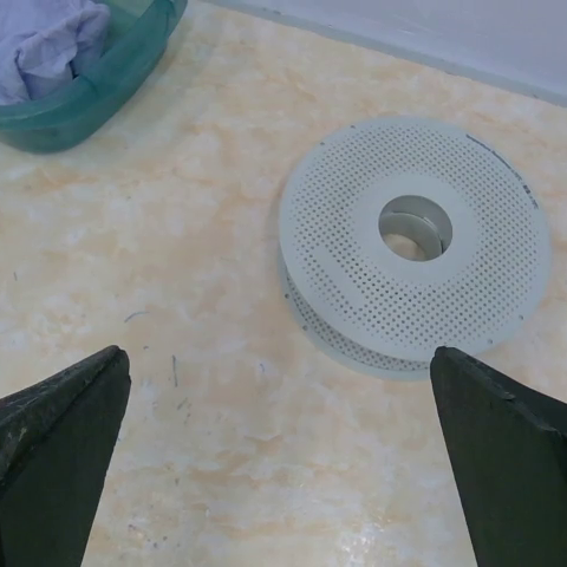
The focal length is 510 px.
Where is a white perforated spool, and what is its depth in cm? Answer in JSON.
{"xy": [391, 304], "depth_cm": 34.7}
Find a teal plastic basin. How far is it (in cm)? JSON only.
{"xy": [47, 124], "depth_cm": 37.6}
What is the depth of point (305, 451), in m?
0.371
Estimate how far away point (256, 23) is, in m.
0.525
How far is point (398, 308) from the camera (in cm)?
34.6
